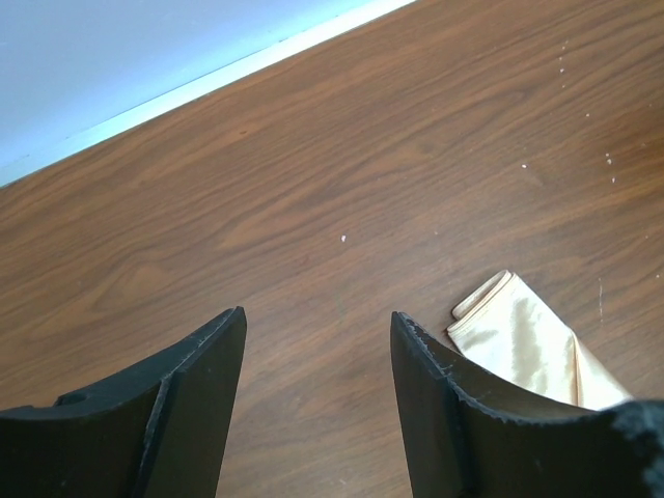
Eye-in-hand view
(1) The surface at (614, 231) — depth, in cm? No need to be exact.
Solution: 38 centimeters, roughly.
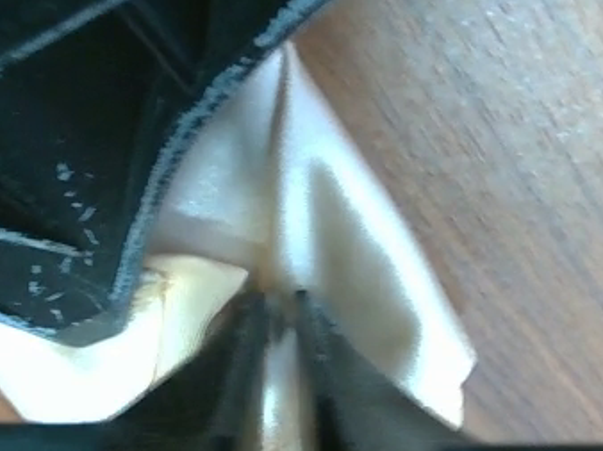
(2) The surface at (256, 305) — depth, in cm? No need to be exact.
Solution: 14 centimeters, roughly.
